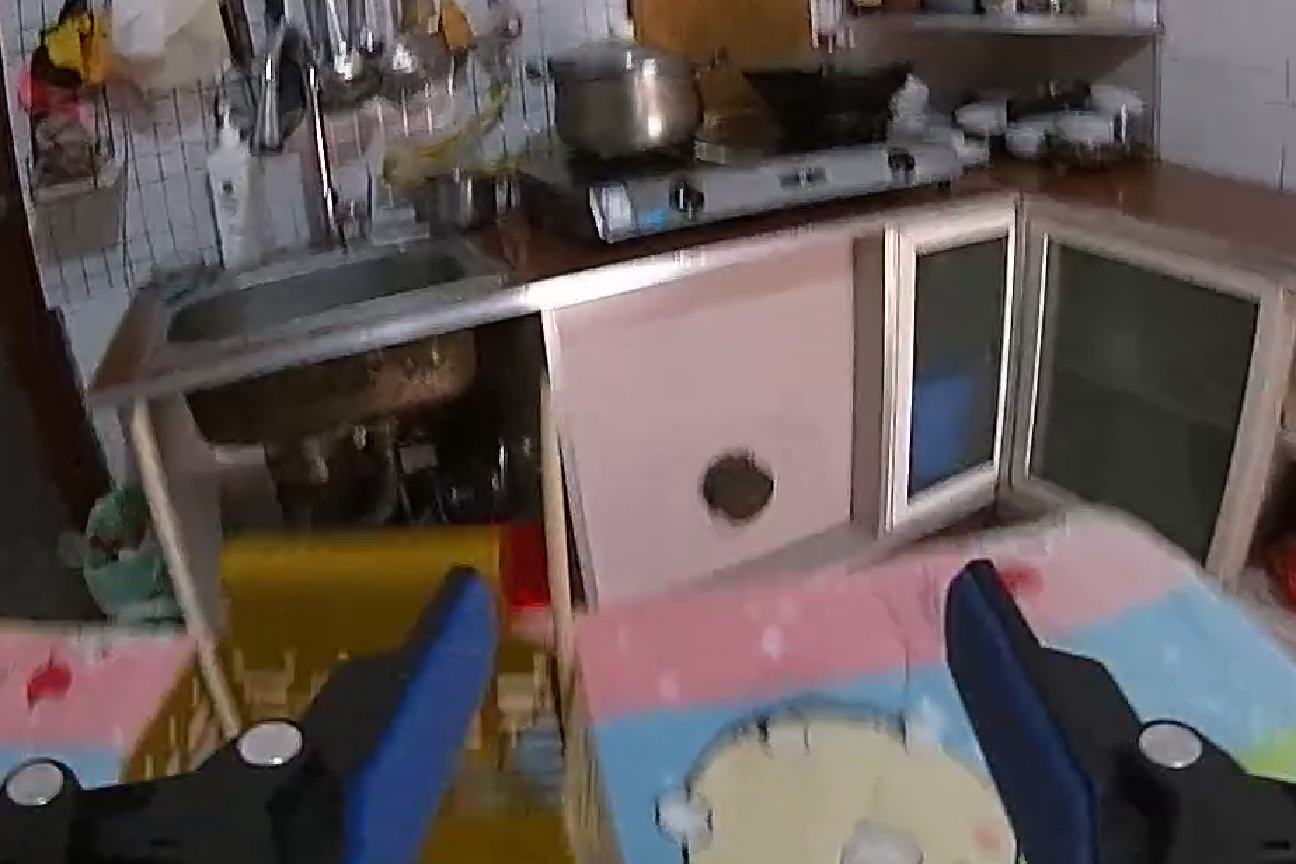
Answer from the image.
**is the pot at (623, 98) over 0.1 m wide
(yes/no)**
yes

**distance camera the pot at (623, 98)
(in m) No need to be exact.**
1.3 m

